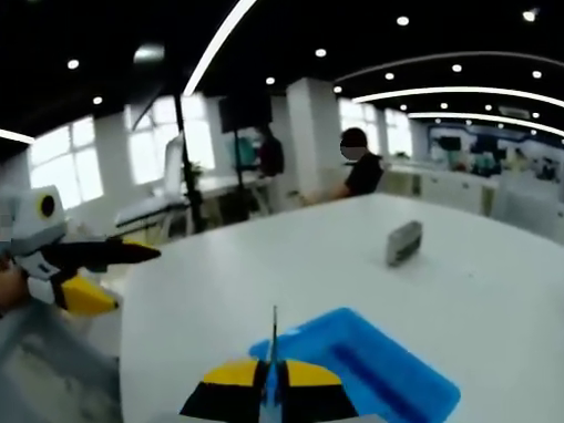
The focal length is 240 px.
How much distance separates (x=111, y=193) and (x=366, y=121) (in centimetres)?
549.7

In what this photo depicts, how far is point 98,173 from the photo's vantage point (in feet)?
9.336

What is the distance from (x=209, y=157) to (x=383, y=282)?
4.082 metres

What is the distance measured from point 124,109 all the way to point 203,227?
11.297 feet

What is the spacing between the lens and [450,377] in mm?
160

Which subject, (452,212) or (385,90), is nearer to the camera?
(452,212)

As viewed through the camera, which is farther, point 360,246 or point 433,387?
point 360,246

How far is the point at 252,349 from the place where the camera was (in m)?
0.194

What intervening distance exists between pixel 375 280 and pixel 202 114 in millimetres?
4216

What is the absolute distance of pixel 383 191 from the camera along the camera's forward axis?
3.357m

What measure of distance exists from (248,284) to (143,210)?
0.566 m

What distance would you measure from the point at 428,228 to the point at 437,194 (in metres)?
1.991

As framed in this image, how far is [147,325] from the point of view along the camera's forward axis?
0.299m

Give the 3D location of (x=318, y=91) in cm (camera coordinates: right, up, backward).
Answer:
(63.2, 206.6, -360.2)

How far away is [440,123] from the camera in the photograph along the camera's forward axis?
16.052ft

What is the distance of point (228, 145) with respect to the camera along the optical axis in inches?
78.50

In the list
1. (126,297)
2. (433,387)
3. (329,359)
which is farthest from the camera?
(126,297)

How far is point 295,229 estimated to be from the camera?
2.305 ft

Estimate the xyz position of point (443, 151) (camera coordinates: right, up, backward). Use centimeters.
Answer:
(342.5, 141.1, -403.1)

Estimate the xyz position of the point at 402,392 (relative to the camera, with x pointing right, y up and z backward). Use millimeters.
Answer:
(121, -167, -152)

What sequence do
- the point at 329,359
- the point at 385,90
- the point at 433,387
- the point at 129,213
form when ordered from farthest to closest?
the point at 385,90 → the point at 129,213 → the point at 329,359 → the point at 433,387

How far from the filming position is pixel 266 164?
2.472 meters

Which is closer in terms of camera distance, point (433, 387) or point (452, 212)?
point (433, 387)
